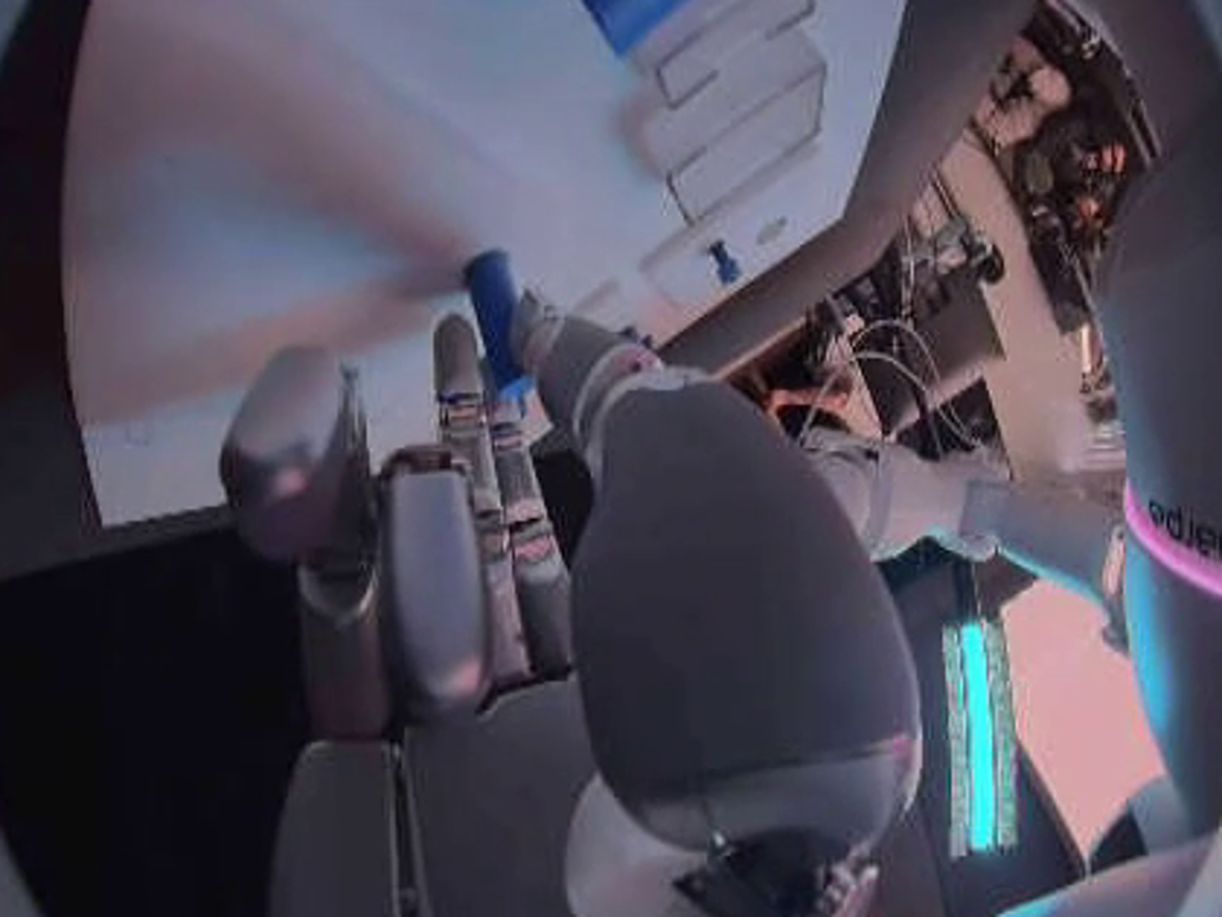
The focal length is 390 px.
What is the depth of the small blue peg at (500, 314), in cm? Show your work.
Real span ≈ 4.3 cm
Edge pixels: (484, 255), (521, 393)
Span in the image = √((521 - 484)² + (393 - 255)²) = 143 px
Distance = focal length × real span / span in the image = 390 × 4.3 / 143 = 11.7 cm
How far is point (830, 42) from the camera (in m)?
0.11
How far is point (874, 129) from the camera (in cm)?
18.5
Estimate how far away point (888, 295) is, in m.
0.66
